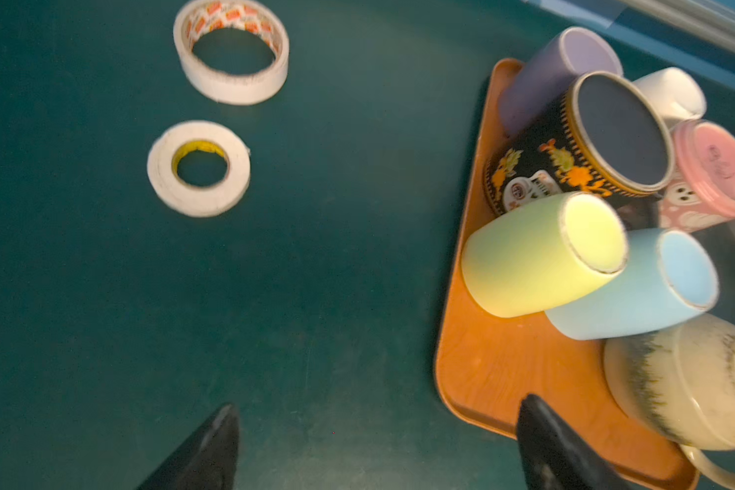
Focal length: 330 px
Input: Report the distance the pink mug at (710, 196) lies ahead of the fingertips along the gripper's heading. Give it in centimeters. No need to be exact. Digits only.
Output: 20
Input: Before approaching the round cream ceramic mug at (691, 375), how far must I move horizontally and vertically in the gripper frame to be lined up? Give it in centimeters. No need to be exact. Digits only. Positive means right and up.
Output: 23, -12
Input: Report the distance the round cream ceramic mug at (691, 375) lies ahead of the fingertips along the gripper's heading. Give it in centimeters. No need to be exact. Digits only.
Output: 11
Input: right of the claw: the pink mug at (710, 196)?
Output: yes
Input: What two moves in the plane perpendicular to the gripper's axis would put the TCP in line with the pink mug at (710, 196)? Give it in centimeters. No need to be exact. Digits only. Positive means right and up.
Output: 29, -2
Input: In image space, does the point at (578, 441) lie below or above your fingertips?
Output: below
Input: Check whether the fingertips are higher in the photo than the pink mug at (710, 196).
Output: no
